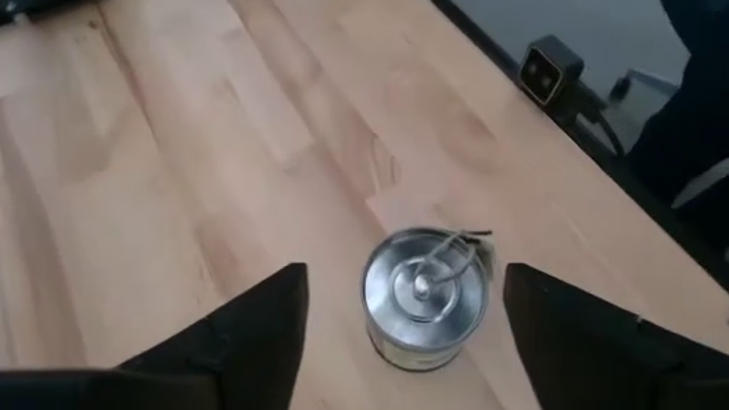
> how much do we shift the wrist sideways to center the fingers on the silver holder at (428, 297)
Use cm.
right 2.4 centimeters
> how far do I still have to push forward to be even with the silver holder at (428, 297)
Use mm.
131 millimeters
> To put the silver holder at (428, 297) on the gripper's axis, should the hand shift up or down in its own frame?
down
